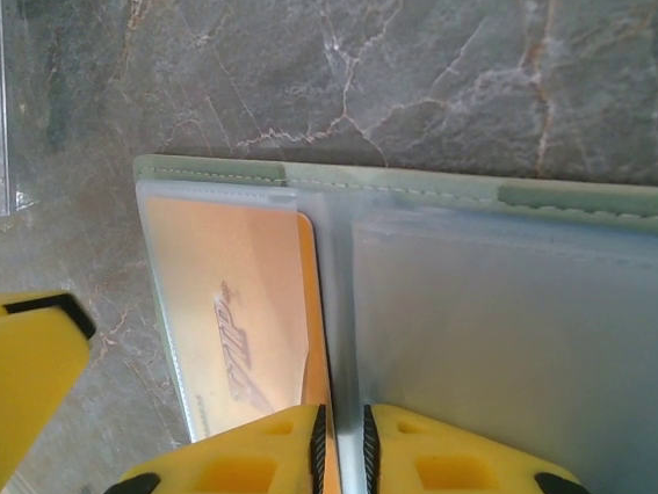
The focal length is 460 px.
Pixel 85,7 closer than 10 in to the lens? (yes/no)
Yes.

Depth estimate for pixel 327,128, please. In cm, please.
Approximately 8.3 cm.

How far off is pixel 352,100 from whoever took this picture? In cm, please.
Approximately 7.8 cm.

